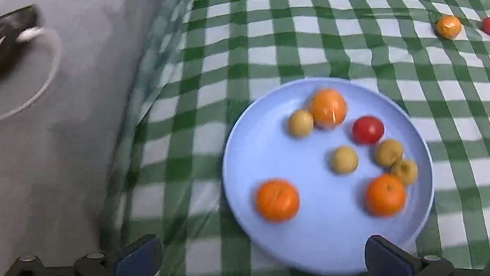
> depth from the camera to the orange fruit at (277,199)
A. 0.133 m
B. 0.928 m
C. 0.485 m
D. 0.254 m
D
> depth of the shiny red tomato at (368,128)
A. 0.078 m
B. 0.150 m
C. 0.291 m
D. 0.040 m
C
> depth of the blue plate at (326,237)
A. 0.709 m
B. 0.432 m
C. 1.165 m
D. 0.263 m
D
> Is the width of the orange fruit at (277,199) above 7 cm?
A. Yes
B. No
B
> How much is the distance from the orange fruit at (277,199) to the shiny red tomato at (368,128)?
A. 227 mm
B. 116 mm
B
